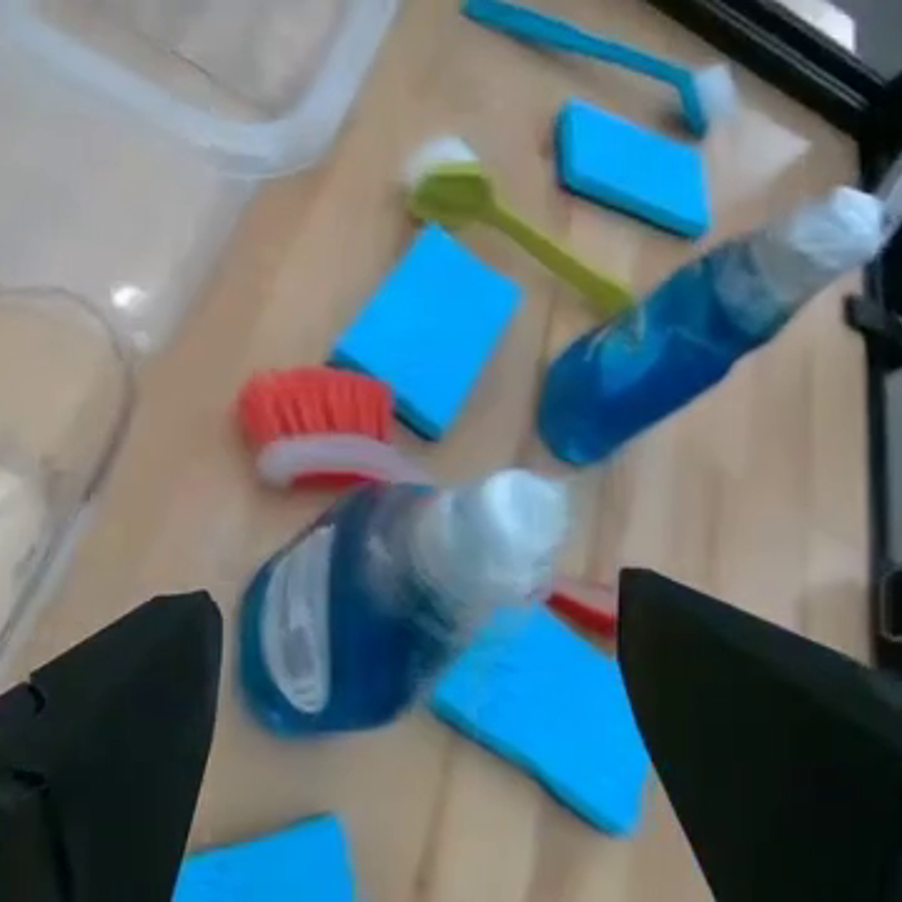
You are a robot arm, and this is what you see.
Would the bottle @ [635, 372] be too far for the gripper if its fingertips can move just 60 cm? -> No
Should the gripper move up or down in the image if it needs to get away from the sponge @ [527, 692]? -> up
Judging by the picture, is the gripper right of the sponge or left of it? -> left
